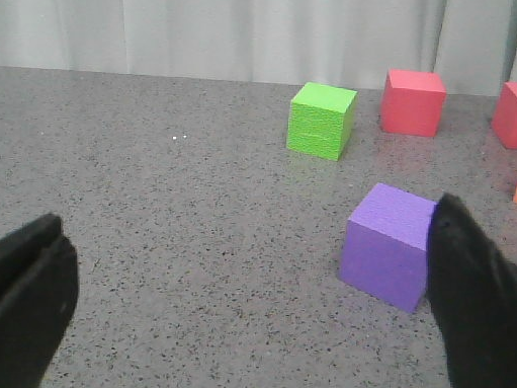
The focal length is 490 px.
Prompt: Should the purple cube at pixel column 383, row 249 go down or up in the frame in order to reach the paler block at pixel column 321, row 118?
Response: up

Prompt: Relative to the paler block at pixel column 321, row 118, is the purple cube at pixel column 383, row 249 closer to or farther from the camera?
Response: closer

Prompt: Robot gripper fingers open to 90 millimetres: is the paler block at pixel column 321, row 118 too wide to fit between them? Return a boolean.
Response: false

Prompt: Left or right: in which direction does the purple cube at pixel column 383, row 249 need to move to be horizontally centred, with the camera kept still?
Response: left

